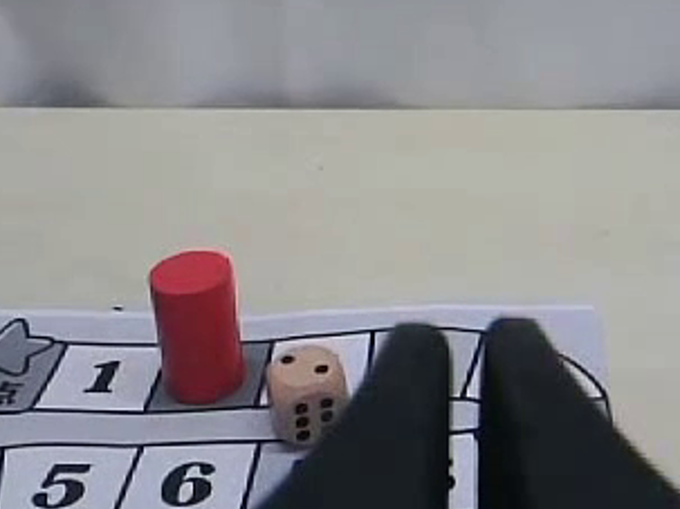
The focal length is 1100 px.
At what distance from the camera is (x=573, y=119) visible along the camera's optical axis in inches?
27.91

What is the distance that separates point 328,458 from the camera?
0.289 ft

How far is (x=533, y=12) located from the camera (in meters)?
0.70

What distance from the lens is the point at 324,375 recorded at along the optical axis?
0.44m

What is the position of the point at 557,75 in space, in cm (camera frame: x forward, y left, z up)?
(71.9, -14.4, 11.9)

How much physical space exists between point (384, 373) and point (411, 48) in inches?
25.05

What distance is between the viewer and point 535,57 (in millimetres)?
714

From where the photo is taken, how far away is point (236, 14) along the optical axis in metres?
0.72

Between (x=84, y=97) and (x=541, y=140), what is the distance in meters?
0.32

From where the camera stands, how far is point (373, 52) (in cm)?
72.7

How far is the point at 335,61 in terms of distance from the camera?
2.410 ft

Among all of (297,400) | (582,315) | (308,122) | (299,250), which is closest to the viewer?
(297,400)

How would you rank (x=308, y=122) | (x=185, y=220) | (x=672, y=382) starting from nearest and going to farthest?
(x=672, y=382)
(x=185, y=220)
(x=308, y=122)

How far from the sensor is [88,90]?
0.77 metres

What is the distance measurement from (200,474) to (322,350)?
0.214 ft

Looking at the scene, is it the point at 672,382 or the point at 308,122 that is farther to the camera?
the point at 308,122

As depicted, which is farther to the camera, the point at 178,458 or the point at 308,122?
the point at 308,122

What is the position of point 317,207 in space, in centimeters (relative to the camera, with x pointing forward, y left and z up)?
(62.4, 1.3, 2.7)

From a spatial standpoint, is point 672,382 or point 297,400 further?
point 672,382

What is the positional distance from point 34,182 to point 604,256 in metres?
0.34

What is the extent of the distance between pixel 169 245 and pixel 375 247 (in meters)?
0.11

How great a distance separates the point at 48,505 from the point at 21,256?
0.20 meters

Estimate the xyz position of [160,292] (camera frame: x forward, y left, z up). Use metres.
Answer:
(0.455, 0.072, -0.015)
